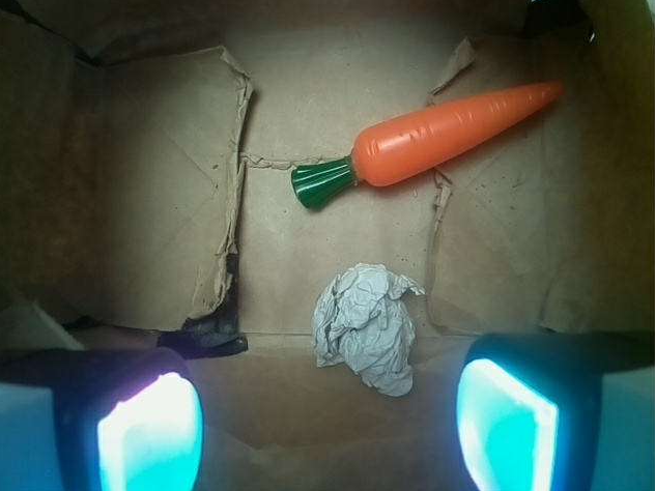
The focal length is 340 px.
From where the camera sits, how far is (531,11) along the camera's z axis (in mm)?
156

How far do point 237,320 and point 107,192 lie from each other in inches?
4.06

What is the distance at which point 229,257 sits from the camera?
17.7cm

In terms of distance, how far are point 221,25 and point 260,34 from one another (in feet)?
0.069

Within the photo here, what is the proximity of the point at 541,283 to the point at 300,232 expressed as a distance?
0.123 meters

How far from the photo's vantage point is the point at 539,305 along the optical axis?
0.553 ft

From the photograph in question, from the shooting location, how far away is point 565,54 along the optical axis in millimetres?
157

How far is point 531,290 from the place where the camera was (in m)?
0.170

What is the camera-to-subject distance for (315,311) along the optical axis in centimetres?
16.9

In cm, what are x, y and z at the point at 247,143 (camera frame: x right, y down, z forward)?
(-4.3, -5.4, 18.0)

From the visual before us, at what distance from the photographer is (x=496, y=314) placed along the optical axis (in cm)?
17.2

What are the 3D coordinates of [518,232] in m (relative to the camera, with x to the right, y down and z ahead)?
(0.094, -0.006, 0.169)

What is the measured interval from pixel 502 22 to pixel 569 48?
0.035 metres

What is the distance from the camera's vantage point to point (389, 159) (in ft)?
0.497

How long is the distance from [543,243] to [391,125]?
3.73 inches

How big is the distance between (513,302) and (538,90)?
100 millimetres

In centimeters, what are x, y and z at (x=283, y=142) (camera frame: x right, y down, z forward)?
(-2.3, -5.4, 17.9)

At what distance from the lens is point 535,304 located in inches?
6.66
